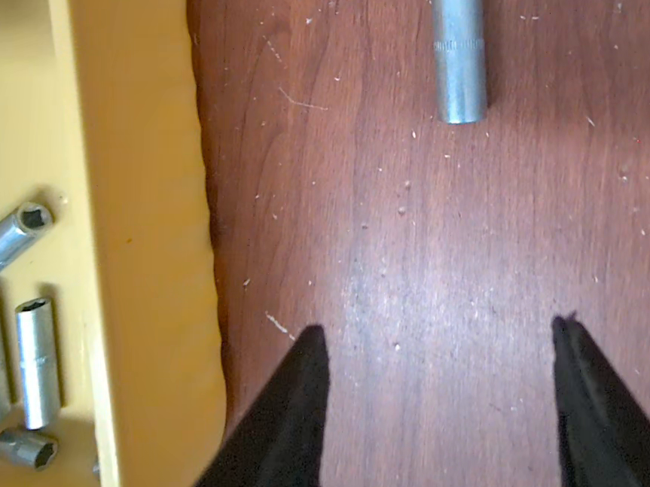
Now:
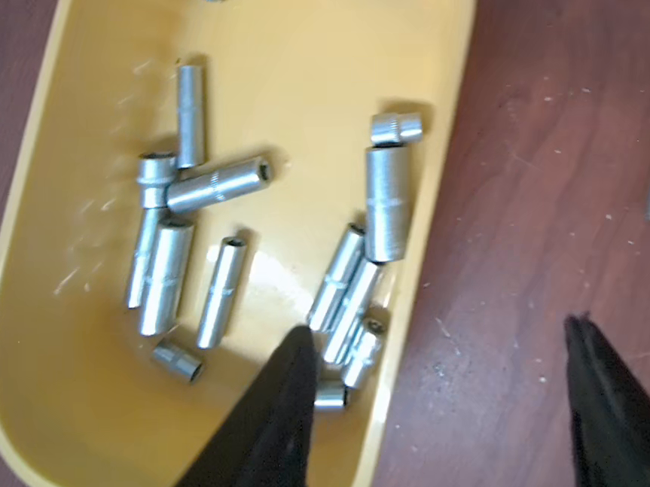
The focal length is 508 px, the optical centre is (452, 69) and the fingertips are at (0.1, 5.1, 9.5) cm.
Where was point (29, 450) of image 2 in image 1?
out of view
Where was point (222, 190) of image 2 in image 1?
out of view
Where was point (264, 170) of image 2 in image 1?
[37, 217]
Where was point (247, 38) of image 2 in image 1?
out of view
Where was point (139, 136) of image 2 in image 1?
out of view
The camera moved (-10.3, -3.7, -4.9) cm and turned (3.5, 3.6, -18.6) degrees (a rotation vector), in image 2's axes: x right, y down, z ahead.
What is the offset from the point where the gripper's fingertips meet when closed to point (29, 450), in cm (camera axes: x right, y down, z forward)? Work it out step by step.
Same point in image 1: out of view, so can't triangulate
Estimated depth: about 18.8 cm
Right of the camera: about -15.7 cm
Down from the camera: about 13.2 cm
From the fingertips = (right, down, depth) - fingertips = (-15.7, 13.2, 18.8) - (0.1, 5.1, 9.5) = (-15.8, 8.1, 9.3) cm
Is that point where the fingertips would close? no
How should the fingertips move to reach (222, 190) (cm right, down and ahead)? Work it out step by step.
Same point in image 1: out of view, so can't triangulate
Estimated depth: about 23.6 cm
Right of the camera: about -10.7 cm
Down from the camera: about 5.2 cm
From the fingertips = (right, down, depth) - fingertips = (-10.7, 5.2, 23.6) - (0.1, 5.1, 9.5) = (-10.8, 0.1, 14.1) cm
Is that point where the fingertips would close? no
